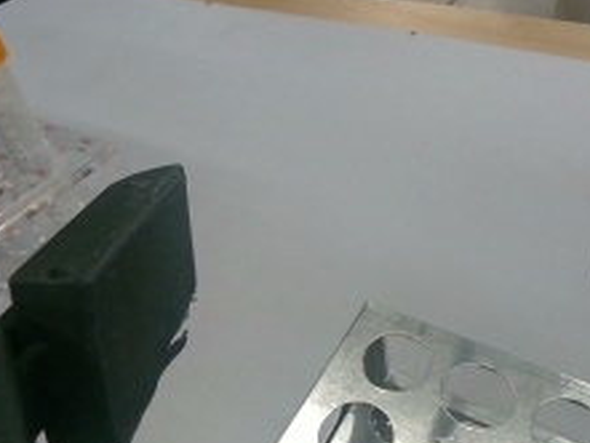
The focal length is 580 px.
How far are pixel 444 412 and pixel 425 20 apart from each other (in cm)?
43.7

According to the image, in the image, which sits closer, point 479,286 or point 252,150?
point 479,286

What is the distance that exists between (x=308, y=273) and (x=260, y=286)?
24 mm

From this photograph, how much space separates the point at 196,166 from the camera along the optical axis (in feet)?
1.17

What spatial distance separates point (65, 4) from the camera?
57.3 cm

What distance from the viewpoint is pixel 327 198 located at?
32.1cm

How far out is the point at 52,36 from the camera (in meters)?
0.52

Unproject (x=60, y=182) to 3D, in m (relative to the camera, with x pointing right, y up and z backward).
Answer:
(-0.093, 0.016, -0.242)

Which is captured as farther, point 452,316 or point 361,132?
point 361,132

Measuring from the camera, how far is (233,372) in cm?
24.9

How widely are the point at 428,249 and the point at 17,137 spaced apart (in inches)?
7.58

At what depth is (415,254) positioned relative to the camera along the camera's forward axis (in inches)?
11.08

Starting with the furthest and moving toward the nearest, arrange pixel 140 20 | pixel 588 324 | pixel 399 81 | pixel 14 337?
pixel 140 20 → pixel 399 81 → pixel 588 324 → pixel 14 337

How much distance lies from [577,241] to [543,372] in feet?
0.49

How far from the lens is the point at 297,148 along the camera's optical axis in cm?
35.7

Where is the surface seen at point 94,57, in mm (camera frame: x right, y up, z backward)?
(-160, 133, -483)

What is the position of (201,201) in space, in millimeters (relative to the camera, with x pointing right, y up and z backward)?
(-51, 11, -333)

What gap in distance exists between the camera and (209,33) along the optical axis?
49.0cm

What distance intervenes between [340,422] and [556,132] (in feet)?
0.84

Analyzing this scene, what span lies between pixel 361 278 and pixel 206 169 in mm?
129

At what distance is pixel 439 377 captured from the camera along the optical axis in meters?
0.15

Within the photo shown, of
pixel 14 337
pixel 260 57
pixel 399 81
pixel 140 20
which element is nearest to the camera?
pixel 14 337

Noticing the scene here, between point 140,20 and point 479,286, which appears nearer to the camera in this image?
point 479,286
